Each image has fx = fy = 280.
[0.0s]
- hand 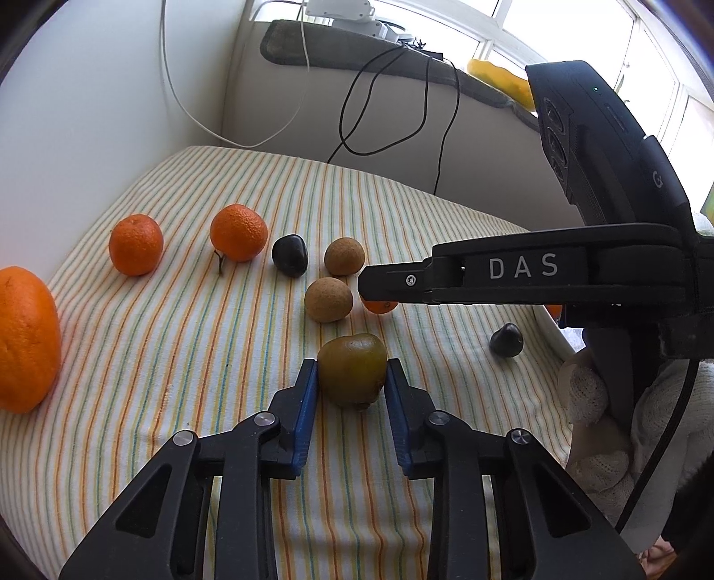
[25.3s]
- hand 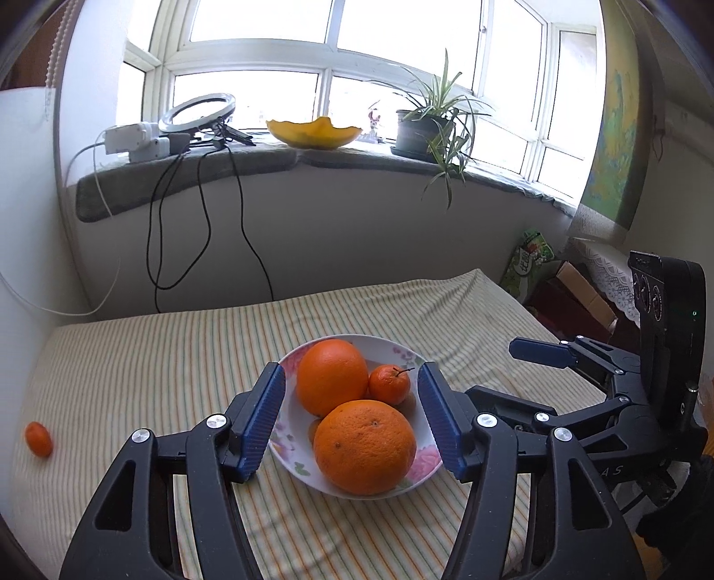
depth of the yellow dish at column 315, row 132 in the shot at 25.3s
The depth is 15.7 inches.
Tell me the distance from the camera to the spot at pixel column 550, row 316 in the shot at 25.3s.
Roughly 29.0 inches.
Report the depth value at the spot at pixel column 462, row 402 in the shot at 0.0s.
I'd estimate 5.4 inches.
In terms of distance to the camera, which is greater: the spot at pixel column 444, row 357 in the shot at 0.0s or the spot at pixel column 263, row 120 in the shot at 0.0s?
The spot at pixel column 263, row 120 in the shot at 0.0s is farther.
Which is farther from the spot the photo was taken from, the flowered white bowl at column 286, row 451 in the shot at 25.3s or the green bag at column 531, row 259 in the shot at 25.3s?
The green bag is deeper.
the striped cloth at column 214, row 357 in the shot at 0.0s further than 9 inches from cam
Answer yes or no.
no
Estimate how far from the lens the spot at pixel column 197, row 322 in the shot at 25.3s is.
It's 12.6 inches away.
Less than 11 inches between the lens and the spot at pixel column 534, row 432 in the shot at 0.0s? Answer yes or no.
yes
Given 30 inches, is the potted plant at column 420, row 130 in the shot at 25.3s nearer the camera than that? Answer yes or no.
yes
